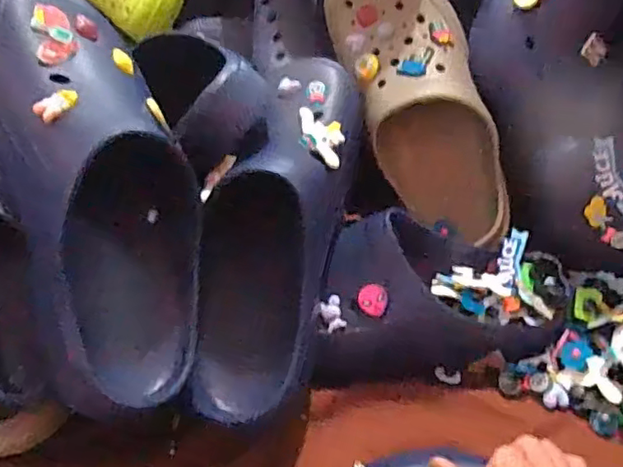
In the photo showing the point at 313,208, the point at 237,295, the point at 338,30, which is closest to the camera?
the point at 313,208

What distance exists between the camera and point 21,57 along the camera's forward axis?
385mm

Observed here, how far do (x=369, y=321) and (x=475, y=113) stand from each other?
201 millimetres

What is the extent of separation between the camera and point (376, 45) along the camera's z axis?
0.533 metres

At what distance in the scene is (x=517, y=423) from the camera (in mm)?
473

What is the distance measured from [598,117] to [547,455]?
310 millimetres

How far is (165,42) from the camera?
0.638 metres

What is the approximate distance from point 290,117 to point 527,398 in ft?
0.961

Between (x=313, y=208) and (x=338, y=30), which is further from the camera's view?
(x=338, y=30)

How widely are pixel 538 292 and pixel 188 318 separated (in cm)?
28.2

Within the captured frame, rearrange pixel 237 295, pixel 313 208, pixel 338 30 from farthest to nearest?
1. pixel 338 30
2. pixel 237 295
3. pixel 313 208

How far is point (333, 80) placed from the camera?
513mm

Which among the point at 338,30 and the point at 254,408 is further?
the point at 338,30

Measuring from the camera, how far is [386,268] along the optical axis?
0.479 m

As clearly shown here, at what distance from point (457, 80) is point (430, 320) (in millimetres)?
208

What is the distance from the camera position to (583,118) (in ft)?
1.733

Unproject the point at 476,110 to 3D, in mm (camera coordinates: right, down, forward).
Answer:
(143, -107, 508)

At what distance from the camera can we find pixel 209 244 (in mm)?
469

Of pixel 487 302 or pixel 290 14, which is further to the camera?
pixel 290 14

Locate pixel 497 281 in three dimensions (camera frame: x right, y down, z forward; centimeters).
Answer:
(15.3, 3.9, 49.0)

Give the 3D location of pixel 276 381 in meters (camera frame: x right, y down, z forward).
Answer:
(-0.028, 0.119, 0.482)

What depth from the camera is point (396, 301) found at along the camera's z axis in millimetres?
480

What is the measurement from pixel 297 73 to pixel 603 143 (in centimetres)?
26.3
